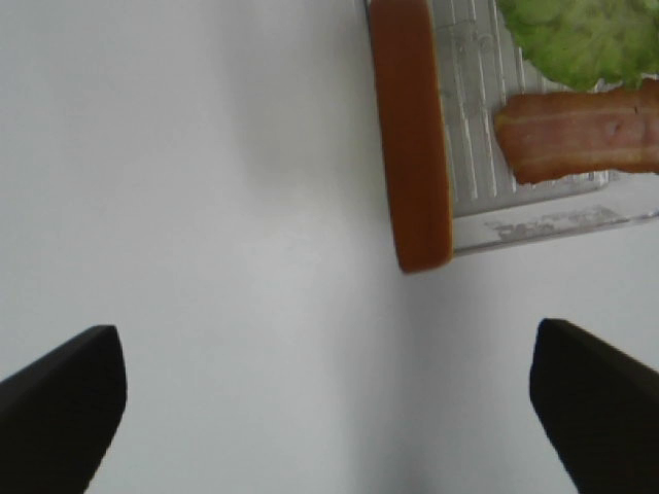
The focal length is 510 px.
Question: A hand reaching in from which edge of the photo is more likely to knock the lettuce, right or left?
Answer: right

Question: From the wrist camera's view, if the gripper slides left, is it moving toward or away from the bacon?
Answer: away from

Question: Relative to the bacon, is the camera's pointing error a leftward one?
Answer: yes

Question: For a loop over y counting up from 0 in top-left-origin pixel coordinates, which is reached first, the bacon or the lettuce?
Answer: the lettuce

